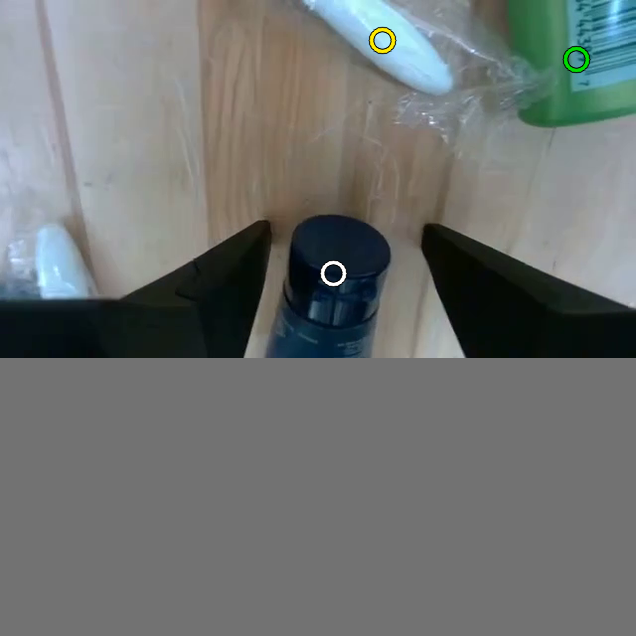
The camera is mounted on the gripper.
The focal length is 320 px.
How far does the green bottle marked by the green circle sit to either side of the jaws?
right by 4 cm
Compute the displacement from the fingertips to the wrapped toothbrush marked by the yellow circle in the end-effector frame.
right by 0 cm; up by 6 cm; back by 1 cm
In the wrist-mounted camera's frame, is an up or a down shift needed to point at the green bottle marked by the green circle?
up
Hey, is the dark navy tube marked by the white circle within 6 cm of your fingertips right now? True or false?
true
